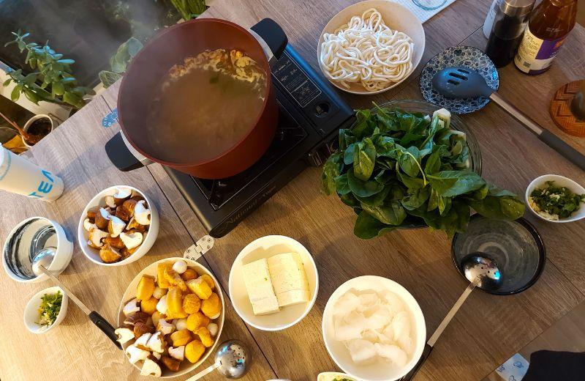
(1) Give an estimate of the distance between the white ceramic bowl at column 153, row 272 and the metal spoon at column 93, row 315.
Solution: About 0.119 m apart.
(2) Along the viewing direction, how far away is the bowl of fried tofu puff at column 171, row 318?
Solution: About 0.903 m from the camera.
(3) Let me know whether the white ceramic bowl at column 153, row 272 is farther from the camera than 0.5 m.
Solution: Yes.
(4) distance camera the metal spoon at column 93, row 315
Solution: The camera is 0.935 m from the metal spoon at column 93, row 315.
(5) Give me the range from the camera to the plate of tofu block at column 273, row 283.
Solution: About 0.883 m.
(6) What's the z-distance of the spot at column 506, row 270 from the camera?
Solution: It's roughly 0.861 m from the lens.
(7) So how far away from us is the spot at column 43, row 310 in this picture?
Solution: Roughly 0.988 m.
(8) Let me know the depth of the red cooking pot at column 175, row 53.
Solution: 0.870 m.
